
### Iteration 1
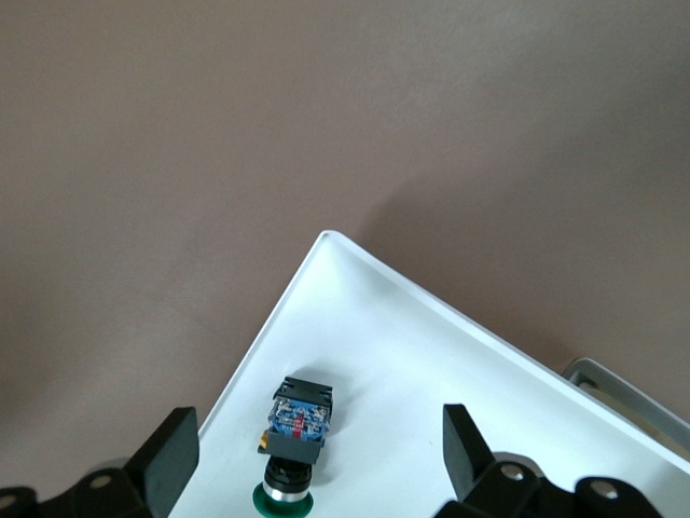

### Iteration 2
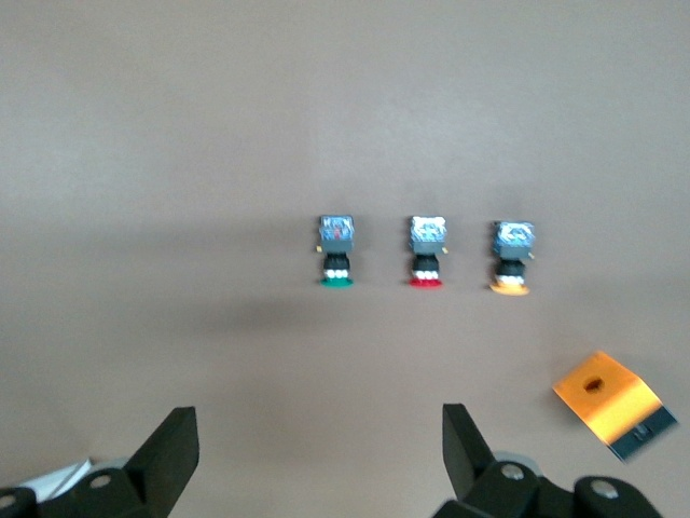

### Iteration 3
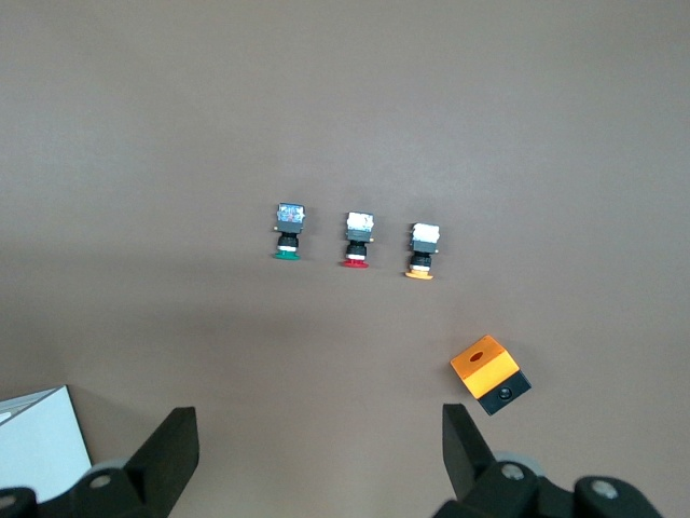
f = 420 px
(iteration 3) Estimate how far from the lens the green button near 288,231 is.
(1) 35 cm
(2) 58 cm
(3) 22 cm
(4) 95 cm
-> 2
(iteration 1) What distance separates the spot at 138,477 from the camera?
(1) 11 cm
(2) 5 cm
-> 1
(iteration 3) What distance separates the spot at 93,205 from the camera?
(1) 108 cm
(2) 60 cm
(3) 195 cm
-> 2
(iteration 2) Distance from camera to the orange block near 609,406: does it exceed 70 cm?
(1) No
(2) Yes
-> 1
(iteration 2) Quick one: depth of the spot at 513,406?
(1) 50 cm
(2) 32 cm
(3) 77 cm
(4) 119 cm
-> 1
